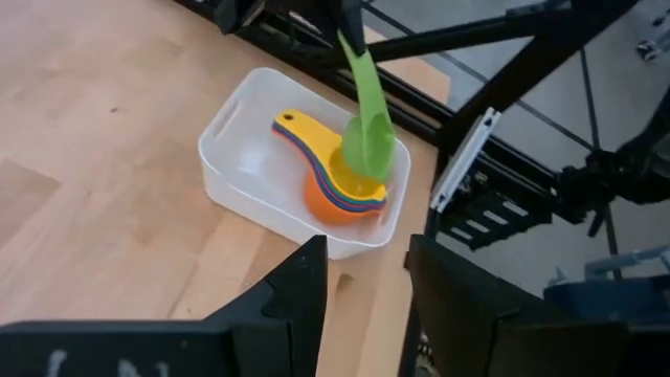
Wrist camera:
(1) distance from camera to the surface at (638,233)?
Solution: ~2.11m
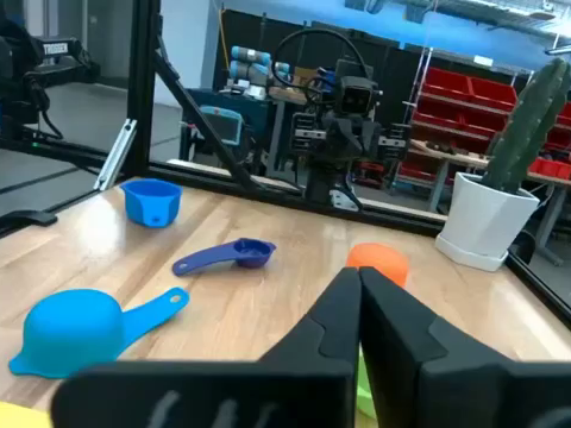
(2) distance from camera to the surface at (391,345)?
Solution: ~0.07m
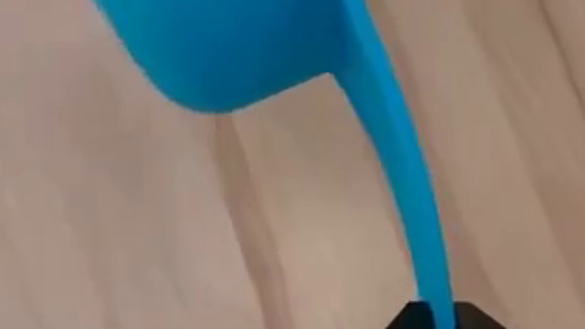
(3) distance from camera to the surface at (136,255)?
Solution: ~0.20m
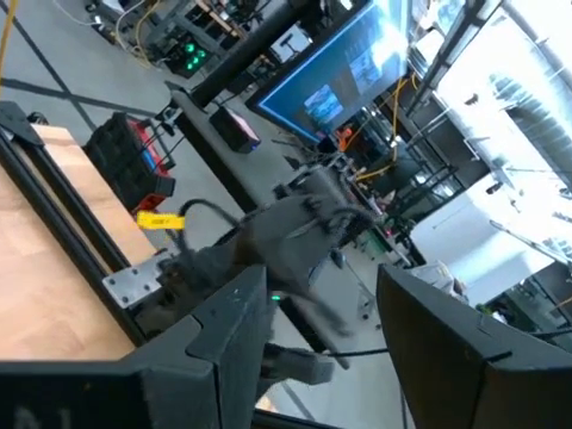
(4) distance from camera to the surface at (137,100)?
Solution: ~3.40m
